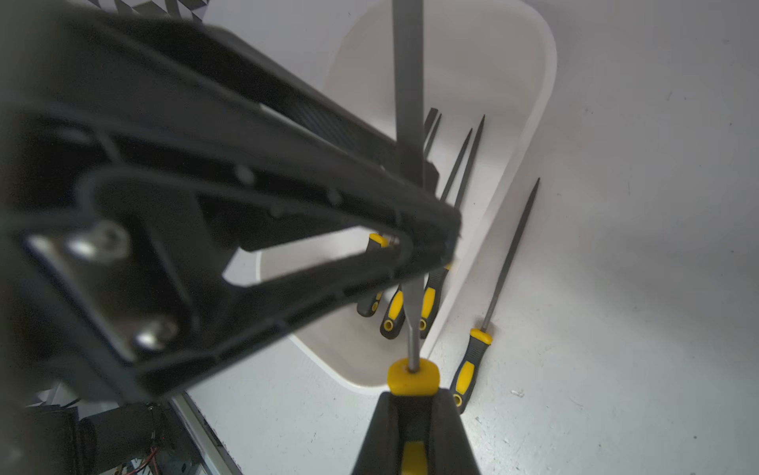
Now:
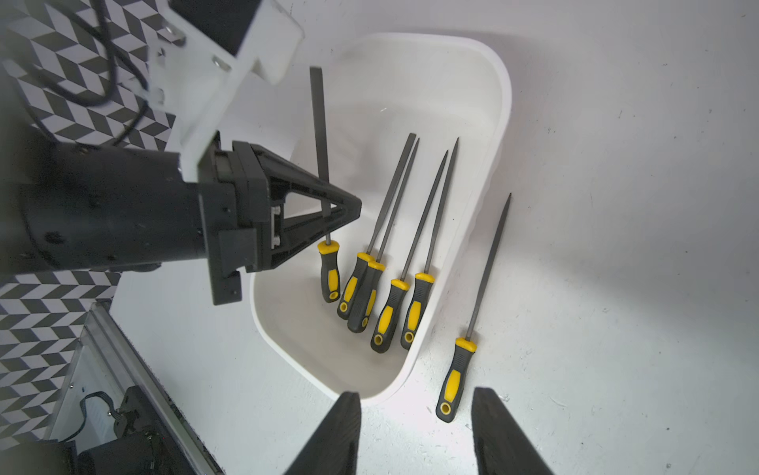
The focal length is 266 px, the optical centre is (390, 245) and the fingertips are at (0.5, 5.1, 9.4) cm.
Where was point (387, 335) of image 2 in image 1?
[398, 321]
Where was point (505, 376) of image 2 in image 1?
[521, 371]
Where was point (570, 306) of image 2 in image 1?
[596, 303]
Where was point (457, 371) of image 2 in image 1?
[470, 362]
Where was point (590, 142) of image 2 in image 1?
[632, 126]
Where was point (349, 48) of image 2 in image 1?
[376, 4]
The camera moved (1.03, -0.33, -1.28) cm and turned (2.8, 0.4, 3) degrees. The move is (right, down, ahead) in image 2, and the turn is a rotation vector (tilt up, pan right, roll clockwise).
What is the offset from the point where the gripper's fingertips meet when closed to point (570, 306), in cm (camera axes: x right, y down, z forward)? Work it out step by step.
Match in image 1: (596, 303)
Lens distortion: small
Without the rotation = (596, 303) rotated by (-2.8, -0.4, -3) degrees = (598, 305)
Disparity in x = 598 - 570 = 28 px
Pixels from centre = 598 - 390 = 208 px
Depth = (focal length * move right - pixels from centre * move ahead) / disparity = (266 * 1.03 - 208 * (-1.28)) / 28 = (273.98 - (-266.24)) / 28 = 540.22 / 28 = 19.3 cm
Right of the camera ≈ 13.0 cm
Down from the camera ≈ 4.1 cm
From the fingertips = (right, down, depth) - fingertips = (13.0, 4.1, 19.3) - (0.5, 5.1, 9.4) = (12.5, -1.0, 9.9) cm
If I closed now, would that point be between the fingertips? no
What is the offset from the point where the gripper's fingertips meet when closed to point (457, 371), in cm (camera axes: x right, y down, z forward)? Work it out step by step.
Match in image 1: (470, 362)
Lens distortion: small
Without the rotation = (470, 362) rotated by (-2.8, -0.4, -3) degrees = (476, 373)
Disparity in x = 476 - 457 = 19 px
Pixels from centre = 476 - 390 = 86 px
Depth = (focal length * move right - pixels from centre * move ahead) / disparity = (266 * 1.03 - 86 * (-1.28)) / 19 = (273.98 - (-110.08)) / 19 = 384.06 / 19 = 20.2 cm
Right of the camera ≈ 5.1 cm
Down from the camera ≈ 8.9 cm
From the fingertips = (right, down, depth) - fingertips = (5.1, 8.9, 20.2) - (0.5, 5.1, 9.4) = (4.6, 3.8, 10.8) cm
If I closed now, would that point be between the fingertips? no
